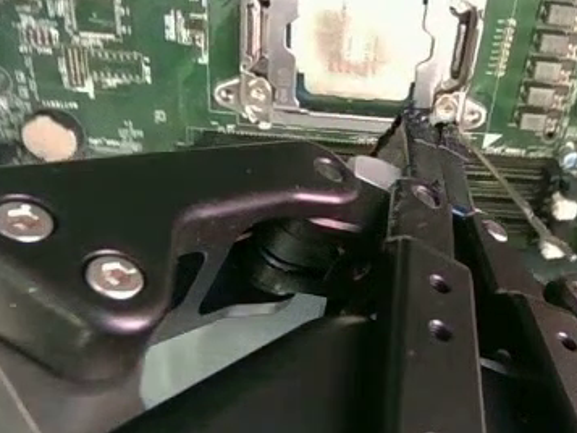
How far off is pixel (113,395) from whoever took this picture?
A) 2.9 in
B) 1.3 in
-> A)
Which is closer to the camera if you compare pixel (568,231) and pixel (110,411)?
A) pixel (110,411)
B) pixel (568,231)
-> A)
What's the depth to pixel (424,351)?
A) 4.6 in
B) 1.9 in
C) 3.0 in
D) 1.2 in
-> C)
